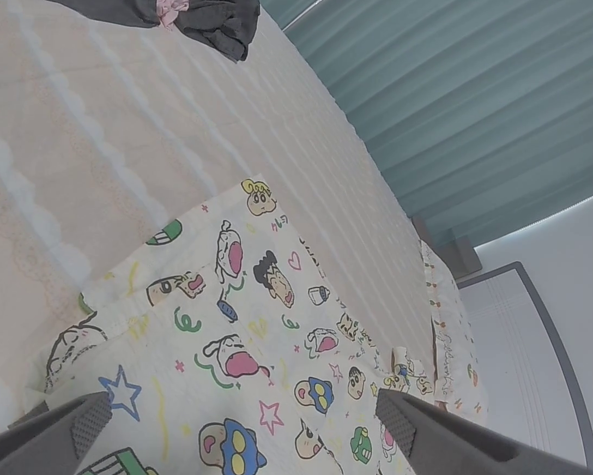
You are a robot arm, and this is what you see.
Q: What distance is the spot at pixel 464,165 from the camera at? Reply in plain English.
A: The depth is 1491 millimetres.
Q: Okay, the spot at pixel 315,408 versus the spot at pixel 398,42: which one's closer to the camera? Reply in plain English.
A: the spot at pixel 315,408
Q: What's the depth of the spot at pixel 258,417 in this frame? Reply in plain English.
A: Roughly 182 millimetres.
